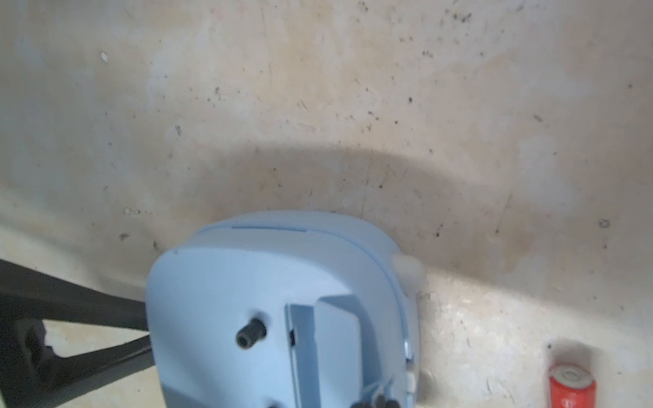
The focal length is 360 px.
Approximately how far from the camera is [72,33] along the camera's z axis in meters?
0.175

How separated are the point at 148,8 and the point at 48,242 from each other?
0.469 ft

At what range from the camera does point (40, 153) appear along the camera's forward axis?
207 mm

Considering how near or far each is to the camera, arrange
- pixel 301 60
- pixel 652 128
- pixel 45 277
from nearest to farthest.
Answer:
1. pixel 652 128
2. pixel 301 60
3. pixel 45 277

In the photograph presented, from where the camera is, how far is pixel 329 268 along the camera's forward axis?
0.330 ft

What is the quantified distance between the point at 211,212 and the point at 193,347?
55mm

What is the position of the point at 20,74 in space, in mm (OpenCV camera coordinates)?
(-146, -59, 198)

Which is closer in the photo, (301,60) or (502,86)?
(502,86)

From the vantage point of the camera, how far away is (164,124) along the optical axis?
165 millimetres

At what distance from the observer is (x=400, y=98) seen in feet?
0.382

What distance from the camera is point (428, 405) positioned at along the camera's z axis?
0.140 m

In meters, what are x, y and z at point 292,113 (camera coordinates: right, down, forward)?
(-0.012, -0.031, 0.136)

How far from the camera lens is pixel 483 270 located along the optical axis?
0.118m

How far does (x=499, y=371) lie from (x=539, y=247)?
0.046 metres

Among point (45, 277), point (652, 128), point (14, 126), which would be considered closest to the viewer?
point (652, 128)

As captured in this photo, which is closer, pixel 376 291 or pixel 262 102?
pixel 376 291

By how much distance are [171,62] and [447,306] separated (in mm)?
139

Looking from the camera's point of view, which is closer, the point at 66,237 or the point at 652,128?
the point at 652,128

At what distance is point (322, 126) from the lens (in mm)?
132

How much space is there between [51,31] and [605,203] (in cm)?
23.2

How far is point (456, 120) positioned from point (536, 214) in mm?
37

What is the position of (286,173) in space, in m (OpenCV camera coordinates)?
(-0.015, -0.011, 0.144)

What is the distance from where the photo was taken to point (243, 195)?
0.510 feet
